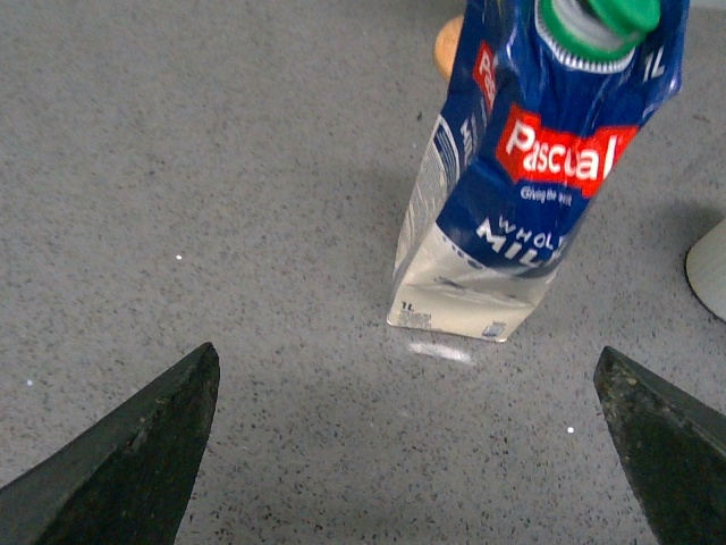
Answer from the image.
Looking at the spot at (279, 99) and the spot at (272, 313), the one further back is the spot at (279, 99).
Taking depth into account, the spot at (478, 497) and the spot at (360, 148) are 25.2 centimetres apart.
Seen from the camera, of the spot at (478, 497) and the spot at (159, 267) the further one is the spot at (159, 267).
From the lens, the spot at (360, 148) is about 35.0 centimetres away.
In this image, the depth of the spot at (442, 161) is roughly 20.9 centimetres.
